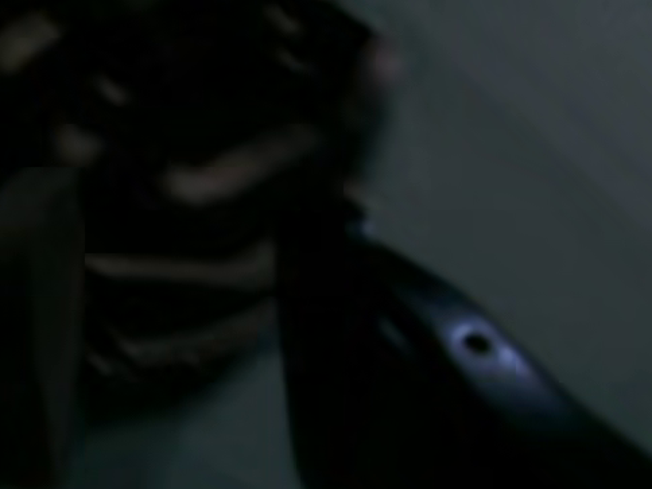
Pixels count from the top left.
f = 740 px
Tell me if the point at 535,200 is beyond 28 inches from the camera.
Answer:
No.
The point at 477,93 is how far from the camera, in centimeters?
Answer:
34.2 centimeters.
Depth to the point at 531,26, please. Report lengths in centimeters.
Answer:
37.2 centimeters.
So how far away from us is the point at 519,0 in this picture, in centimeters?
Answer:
37.2 centimeters.
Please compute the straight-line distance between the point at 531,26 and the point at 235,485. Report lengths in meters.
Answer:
0.254 meters.
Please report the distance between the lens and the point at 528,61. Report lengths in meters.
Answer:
0.364 meters.
